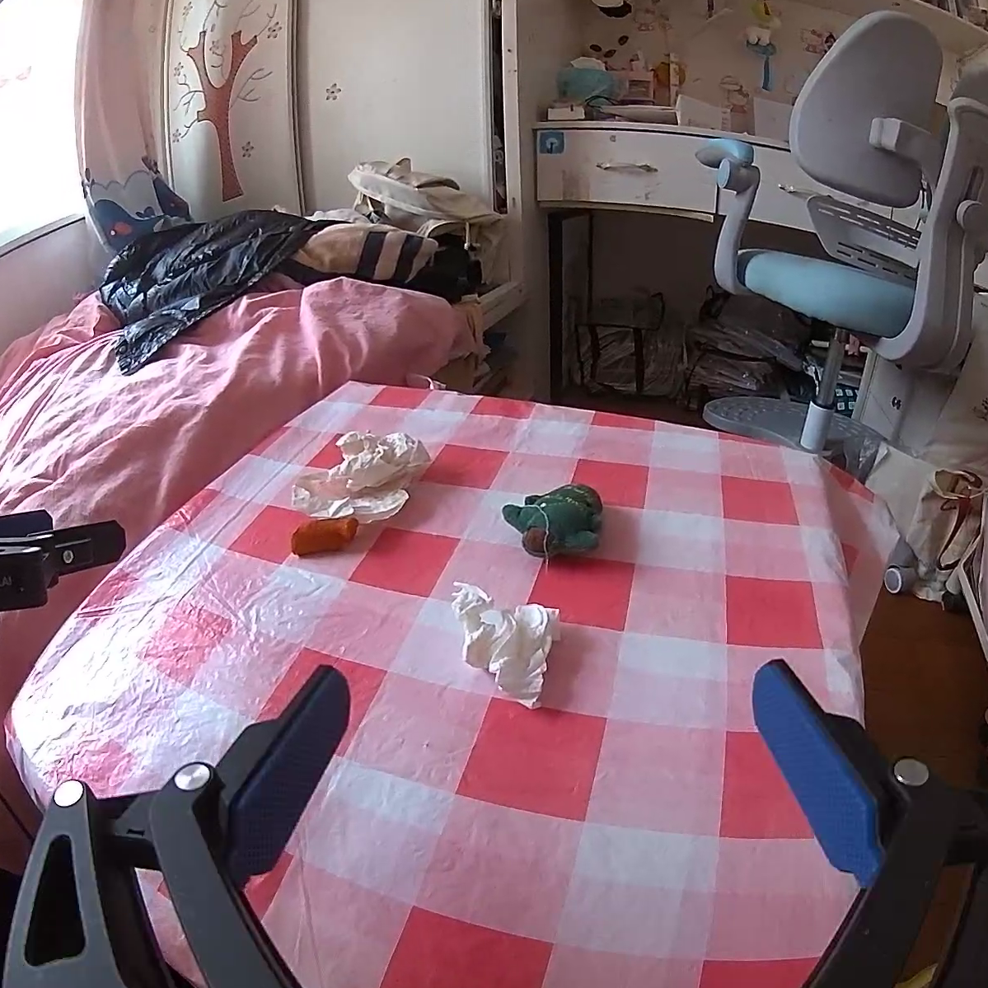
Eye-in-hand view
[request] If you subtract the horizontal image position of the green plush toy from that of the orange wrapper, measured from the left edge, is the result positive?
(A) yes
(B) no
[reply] (B)
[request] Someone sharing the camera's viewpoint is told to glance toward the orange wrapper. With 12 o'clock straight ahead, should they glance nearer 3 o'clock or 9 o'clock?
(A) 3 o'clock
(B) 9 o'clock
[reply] (B)
